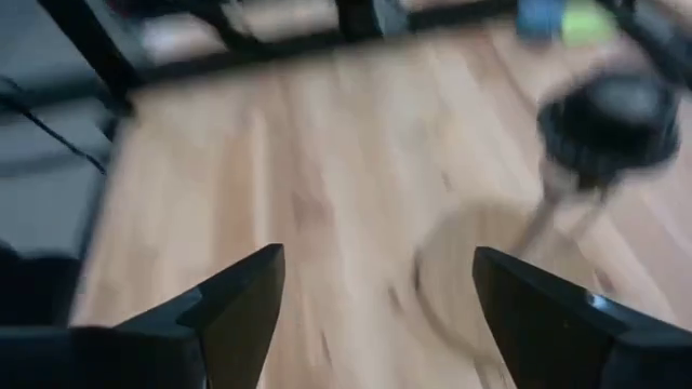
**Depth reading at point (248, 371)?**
7.7 centimetres

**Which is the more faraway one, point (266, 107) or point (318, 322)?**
point (266, 107)

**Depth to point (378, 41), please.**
52.7 centimetres

